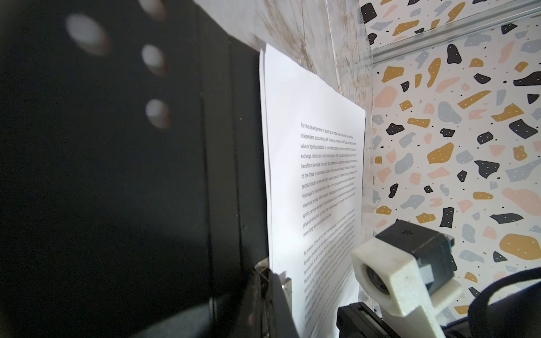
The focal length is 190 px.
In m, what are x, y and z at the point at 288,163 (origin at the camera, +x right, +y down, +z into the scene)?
(0.011, -0.003, 0.116)

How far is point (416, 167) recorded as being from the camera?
0.543m

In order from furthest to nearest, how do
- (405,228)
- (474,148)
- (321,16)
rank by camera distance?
(474,148) → (321,16) → (405,228)

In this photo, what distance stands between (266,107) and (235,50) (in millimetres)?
27

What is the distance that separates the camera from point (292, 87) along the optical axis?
0.404ft

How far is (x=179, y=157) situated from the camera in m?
0.063

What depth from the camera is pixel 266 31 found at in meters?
0.112

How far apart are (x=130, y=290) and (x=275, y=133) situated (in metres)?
0.085

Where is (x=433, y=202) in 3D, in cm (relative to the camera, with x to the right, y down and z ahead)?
(44.4, 8.7, 52.5)

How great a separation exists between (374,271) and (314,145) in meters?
0.088

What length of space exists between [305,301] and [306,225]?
2.15 inches

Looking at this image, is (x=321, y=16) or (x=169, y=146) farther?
(x=321, y=16)

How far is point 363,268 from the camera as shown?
124 mm

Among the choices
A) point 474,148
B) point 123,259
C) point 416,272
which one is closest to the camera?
point 123,259

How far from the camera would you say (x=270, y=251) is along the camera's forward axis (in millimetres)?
103

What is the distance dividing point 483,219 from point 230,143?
0.685 metres

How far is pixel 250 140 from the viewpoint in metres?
0.092

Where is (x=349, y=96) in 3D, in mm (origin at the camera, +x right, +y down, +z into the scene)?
(119, -102, 294)

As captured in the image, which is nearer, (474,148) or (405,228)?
(405,228)

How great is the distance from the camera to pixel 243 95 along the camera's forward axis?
3.51 inches

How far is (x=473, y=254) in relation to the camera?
0.486m

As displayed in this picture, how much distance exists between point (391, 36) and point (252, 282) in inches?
25.70
